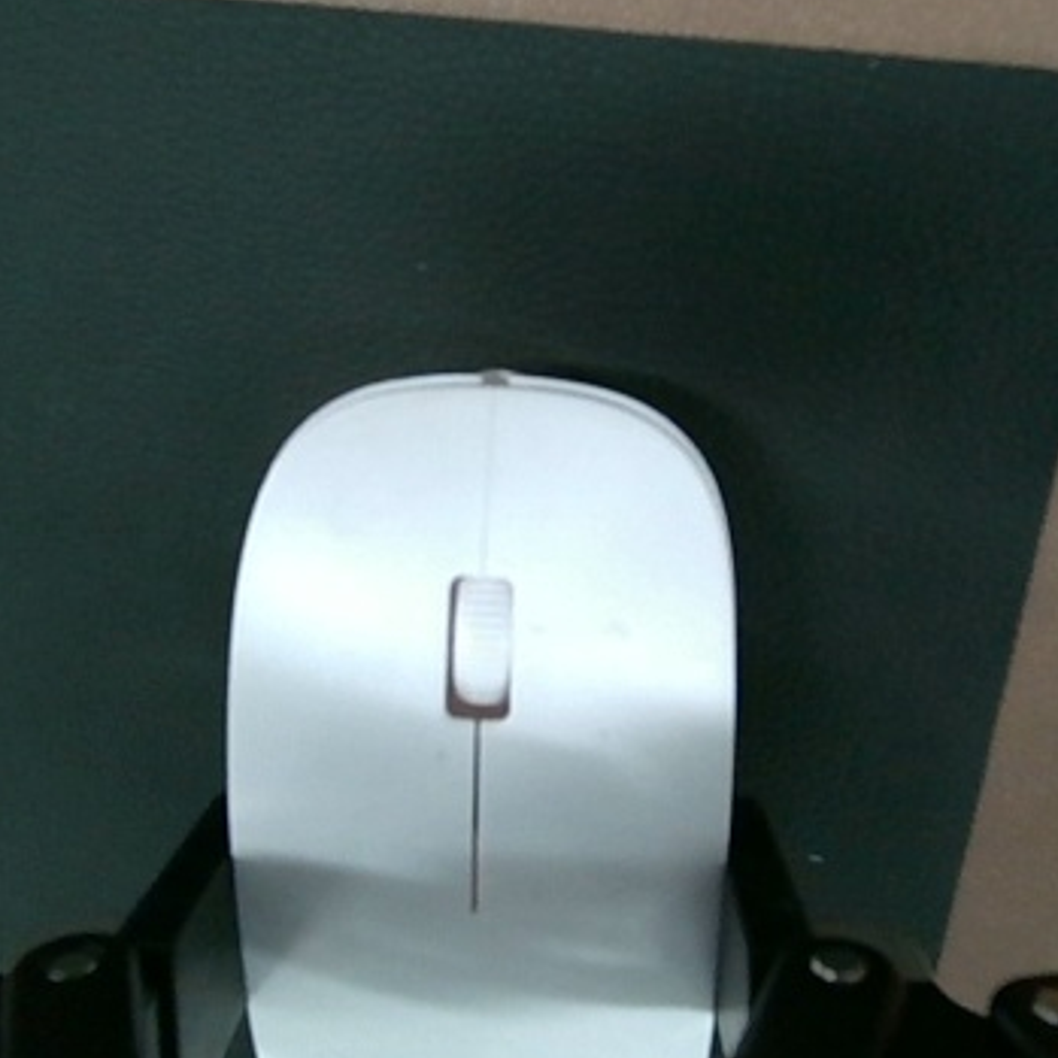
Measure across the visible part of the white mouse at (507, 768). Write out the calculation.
Physical size: about 6.0 cm
Edge pixels: (228, 768), (732, 768)
Apparent size = 732 - 228 = 504 px
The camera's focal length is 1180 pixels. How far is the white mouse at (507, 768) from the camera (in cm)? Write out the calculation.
Depth = focal length * physical size / apparent size = 1180 * 6.0 / 504 = 14.0 cm
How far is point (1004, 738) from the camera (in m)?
0.158
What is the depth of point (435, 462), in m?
0.135
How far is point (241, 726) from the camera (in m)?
0.140
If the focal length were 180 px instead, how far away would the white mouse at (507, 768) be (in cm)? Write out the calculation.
Depth = focal length * physical size / apparent size = 180 * 6.0 / 504 = 2.1 cm
